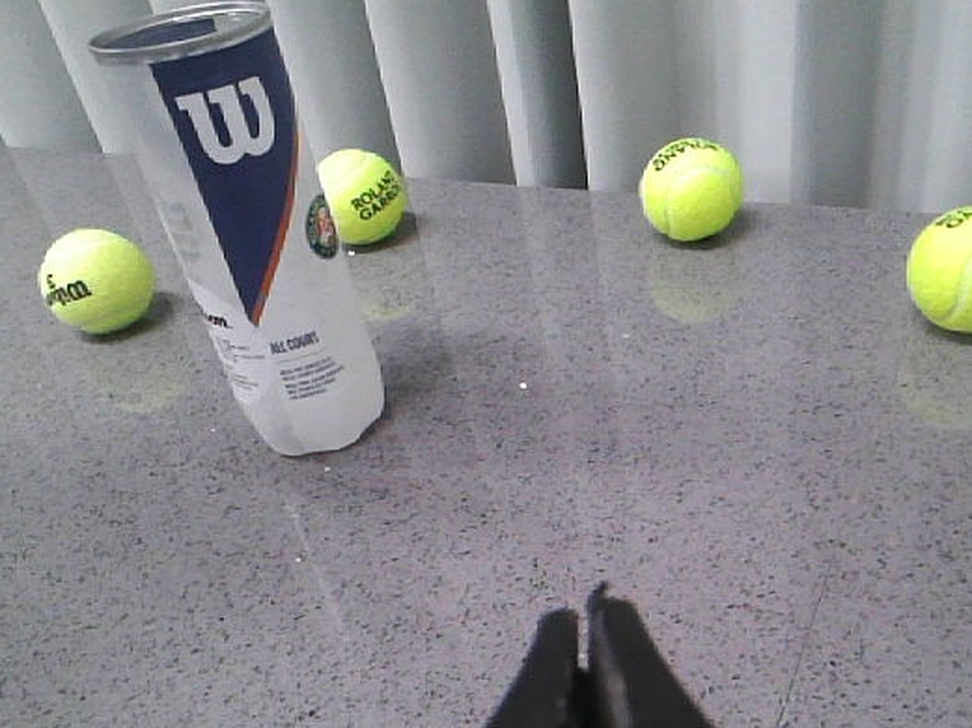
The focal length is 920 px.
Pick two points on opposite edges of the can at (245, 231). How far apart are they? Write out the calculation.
Real size: about 6.6 cm
Edge pixels: (178, 254), (325, 205)
Size in the image = sqrt((325 - 178)^2 + (254 - 205)^2) = 155 px
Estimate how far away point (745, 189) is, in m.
0.69
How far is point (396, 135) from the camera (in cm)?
78.4
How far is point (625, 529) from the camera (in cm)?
41.2
